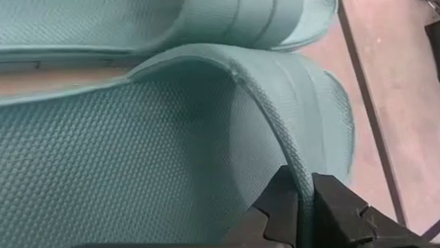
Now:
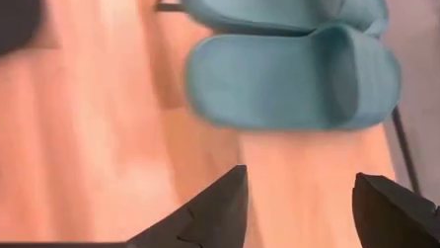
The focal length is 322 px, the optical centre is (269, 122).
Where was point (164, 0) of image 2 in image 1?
out of view
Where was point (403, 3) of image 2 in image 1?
out of view
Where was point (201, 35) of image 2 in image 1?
hidden
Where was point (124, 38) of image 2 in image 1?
out of view
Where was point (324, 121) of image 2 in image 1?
out of view
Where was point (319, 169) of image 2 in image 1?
out of view
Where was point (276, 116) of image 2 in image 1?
out of view
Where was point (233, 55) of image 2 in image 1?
out of view
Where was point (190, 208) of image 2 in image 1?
on the gripper
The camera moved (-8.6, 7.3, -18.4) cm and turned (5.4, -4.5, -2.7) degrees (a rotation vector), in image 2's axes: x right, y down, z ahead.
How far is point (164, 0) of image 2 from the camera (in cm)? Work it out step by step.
In image 1: out of view, so can't triangulate
Depth ≈ 43.9 cm
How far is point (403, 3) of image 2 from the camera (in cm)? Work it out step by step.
In image 1: out of view, so can't triangulate
Depth ≈ 225.4 cm
